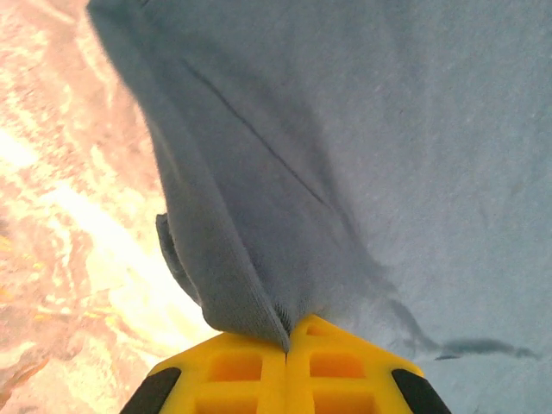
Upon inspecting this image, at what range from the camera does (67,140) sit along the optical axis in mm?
129

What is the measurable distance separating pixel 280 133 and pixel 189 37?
55 mm

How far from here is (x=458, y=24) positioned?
166 mm

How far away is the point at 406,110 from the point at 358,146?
0.104 feet

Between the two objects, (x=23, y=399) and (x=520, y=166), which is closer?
(x=23, y=399)

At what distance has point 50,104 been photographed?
0.404ft

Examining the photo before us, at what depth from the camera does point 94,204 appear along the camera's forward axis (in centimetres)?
14.2

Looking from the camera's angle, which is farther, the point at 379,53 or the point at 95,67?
the point at 379,53

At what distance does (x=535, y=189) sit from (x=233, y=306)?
0.228 metres

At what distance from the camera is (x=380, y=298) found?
0.213 m

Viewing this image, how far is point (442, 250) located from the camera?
21.8 cm

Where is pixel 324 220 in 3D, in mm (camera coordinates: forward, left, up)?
(179, -23, -7)

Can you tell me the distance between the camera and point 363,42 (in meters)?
0.154

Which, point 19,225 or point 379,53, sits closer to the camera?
point 19,225

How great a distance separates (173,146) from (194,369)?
0.089 metres

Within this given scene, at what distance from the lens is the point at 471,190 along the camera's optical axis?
208 mm

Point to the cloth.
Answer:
[259, 259]

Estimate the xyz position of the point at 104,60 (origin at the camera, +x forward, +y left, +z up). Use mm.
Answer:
(123, 65, 54)
